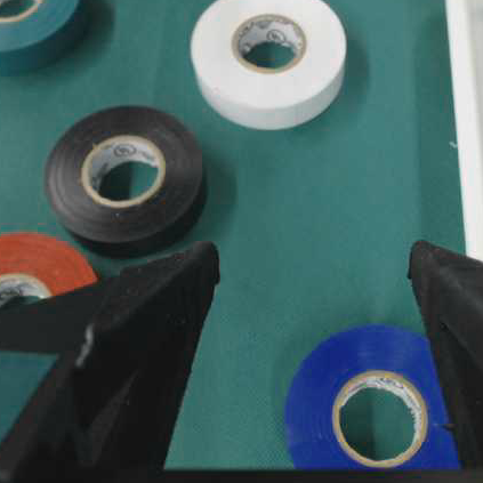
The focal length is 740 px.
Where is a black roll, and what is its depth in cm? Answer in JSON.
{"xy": [138, 225], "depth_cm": 32.0}
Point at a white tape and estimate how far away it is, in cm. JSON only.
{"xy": [257, 97], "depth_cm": 35.0}
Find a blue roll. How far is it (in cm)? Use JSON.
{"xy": [371, 356], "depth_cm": 29.7}
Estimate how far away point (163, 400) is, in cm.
12.8
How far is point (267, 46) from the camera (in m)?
0.387
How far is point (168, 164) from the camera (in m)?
0.334
